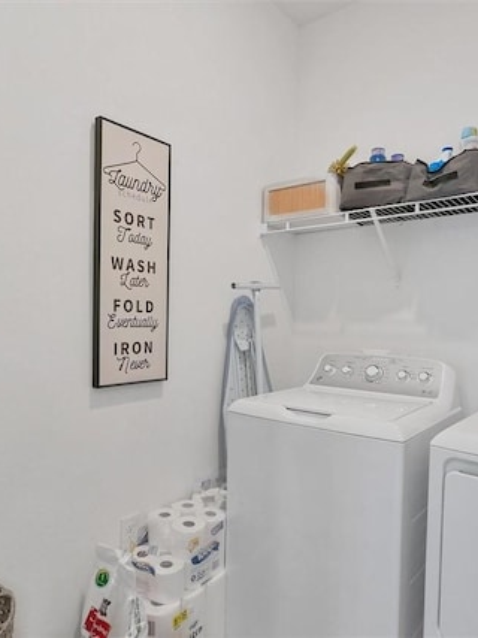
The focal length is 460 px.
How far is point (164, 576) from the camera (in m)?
1.379
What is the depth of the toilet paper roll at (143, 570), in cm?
139.2
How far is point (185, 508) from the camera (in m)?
1.679
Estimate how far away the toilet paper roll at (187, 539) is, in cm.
148.8
